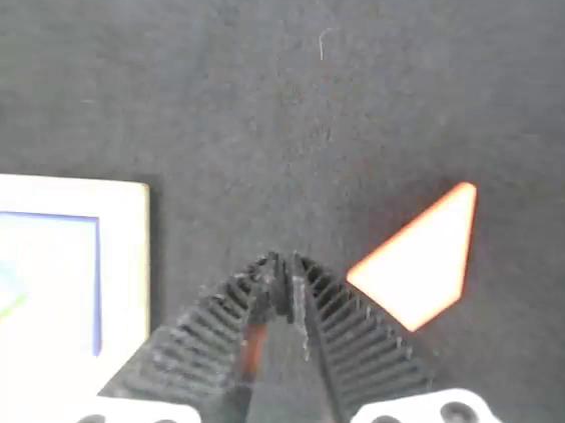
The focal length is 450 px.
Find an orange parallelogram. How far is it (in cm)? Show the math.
Position in the image: (421, 262)
Edges: (405, 226), (460, 295)
Apparent size = √((460 − 405)² + (295 − 226)²) = 88 px
Actual size ≈ 3.1 cm
Depth = focal length × actual size ÷ apparent size = 450 × 3.1 ÷ 88 = 15.9 cm
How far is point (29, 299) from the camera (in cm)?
15.6
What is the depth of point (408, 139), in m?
0.147
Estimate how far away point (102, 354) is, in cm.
15.8
